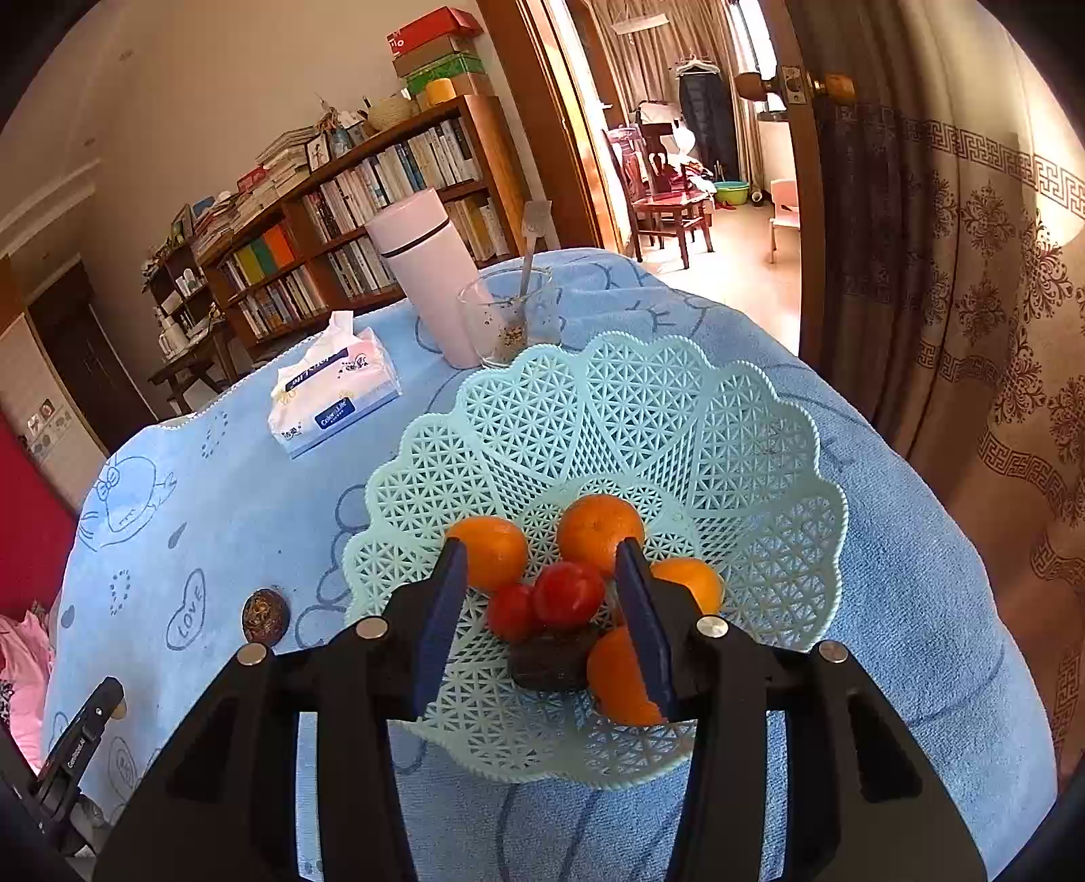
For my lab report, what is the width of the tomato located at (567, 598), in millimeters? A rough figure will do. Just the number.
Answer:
27
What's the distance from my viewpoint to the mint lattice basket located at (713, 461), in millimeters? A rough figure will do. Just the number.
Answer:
198
